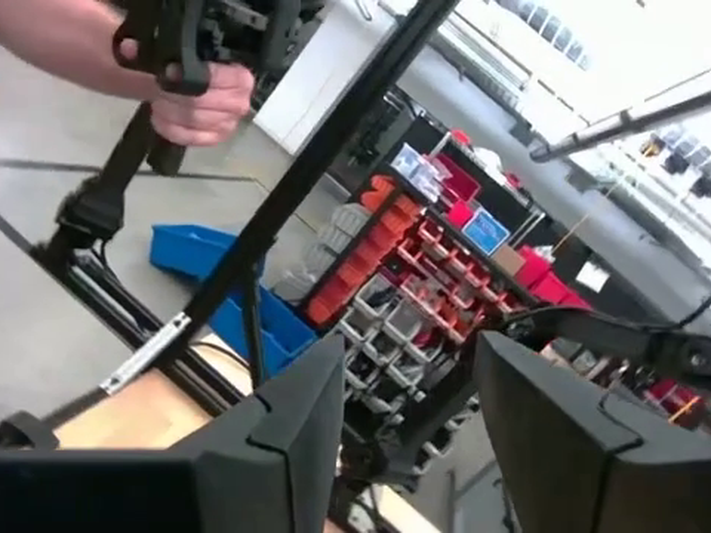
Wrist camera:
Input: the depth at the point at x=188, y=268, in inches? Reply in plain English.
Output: The depth of the point at x=188, y=268 is 109 in.
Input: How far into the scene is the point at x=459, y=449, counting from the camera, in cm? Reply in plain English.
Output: The point at x=459, y=449 lies at roughly 353 cm from the camera.
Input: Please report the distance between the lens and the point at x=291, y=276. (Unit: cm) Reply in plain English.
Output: From the lens, the point at x=291, y=276 is about 329 cm away.
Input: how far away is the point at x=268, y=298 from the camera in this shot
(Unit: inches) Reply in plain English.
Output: The point at x=268, y=298 is at a depth of 116 in.
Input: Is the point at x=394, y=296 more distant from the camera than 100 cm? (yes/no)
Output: yes
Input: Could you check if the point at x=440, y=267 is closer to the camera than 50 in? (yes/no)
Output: no
